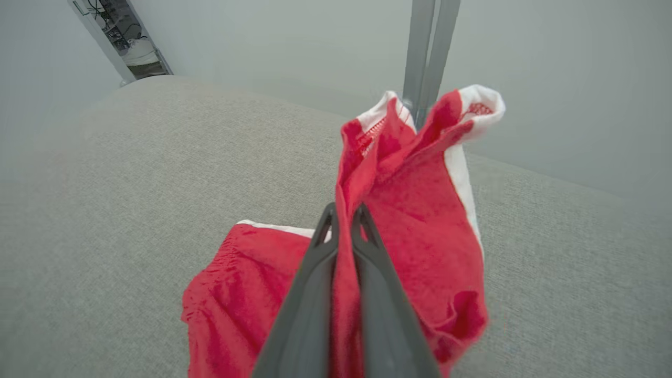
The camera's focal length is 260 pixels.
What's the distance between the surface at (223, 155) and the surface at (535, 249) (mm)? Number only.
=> 344
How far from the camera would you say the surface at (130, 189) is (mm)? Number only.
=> 300
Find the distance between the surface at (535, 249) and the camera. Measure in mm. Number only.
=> 222
